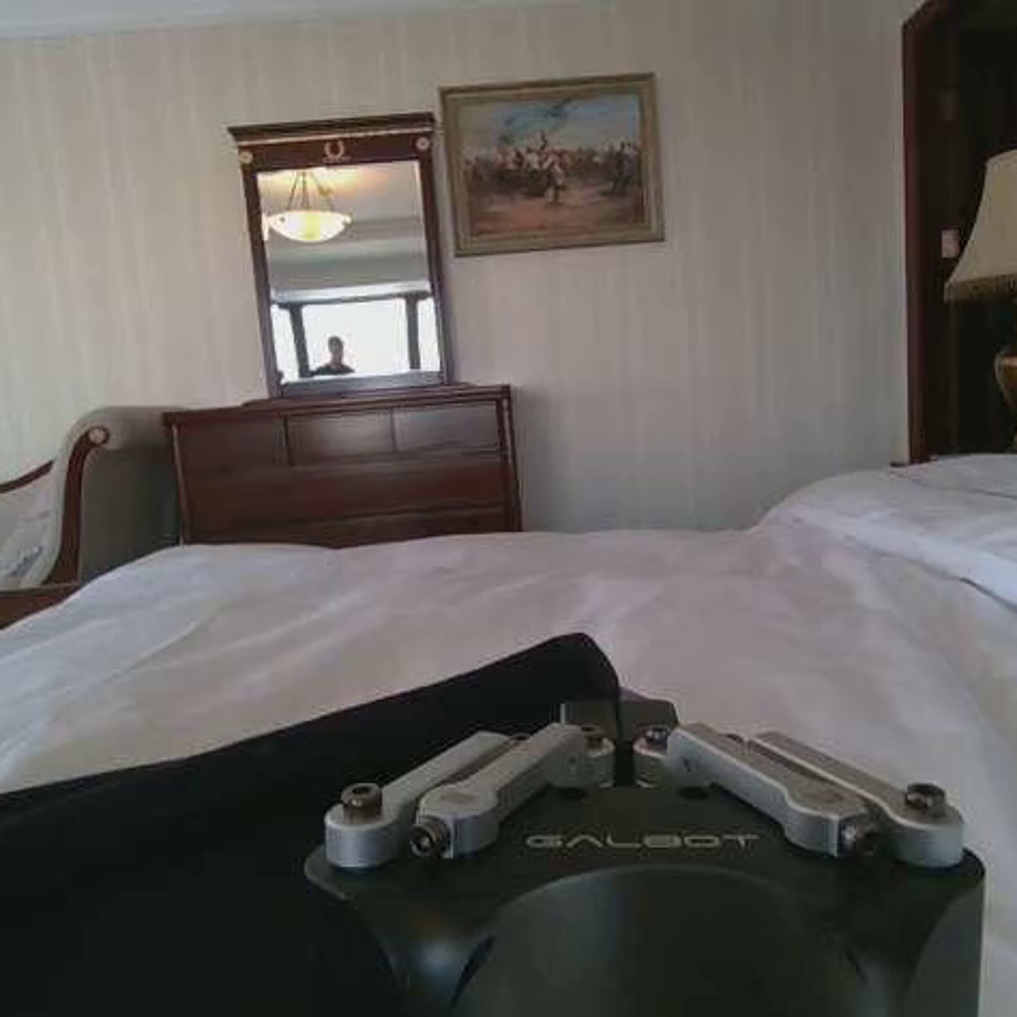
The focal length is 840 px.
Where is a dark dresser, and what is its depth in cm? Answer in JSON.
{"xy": [413, 462], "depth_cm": 283.6}
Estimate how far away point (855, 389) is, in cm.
332.6
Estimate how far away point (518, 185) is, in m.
3.162
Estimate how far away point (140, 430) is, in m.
2.671
